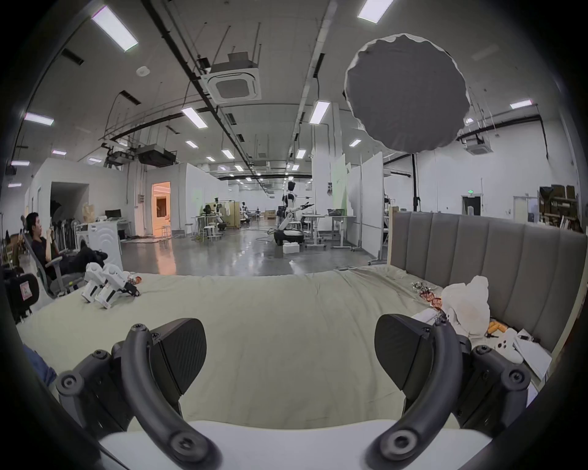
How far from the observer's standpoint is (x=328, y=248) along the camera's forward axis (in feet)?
12.415

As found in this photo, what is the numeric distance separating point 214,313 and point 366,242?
3.022 meters

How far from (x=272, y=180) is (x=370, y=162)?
5122 mm

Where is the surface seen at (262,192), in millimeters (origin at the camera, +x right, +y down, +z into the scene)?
(-1350, -1849, 7157)

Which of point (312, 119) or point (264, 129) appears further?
point (264, 129)

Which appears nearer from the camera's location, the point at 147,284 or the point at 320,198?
the point at 147,284

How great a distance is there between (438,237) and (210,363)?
3.194ft

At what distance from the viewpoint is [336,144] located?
5.587 metres

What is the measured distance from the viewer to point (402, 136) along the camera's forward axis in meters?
0.881

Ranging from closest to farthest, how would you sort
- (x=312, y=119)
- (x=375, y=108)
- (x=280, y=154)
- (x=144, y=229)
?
(x=375, y=108), (x=312, y=119), (x=144, y=229), (x=280, y=154)

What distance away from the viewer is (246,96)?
2.682 m

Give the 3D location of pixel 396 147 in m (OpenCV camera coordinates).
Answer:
(0.698, -0.599, 0.955)

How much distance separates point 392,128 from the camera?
87.6 cm

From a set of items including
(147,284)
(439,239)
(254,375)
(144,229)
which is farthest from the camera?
(144,229)

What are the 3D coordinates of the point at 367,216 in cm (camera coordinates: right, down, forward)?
(135.5, -35.4, 303.5)

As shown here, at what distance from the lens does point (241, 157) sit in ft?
23.641

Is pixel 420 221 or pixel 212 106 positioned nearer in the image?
pixel 420 221

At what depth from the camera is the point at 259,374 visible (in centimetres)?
30.9

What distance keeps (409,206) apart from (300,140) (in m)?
5.976

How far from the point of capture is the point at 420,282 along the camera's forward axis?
0.685 metres

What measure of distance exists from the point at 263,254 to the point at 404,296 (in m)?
3.065

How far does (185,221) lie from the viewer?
5883 millimetres

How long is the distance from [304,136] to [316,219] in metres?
4.212
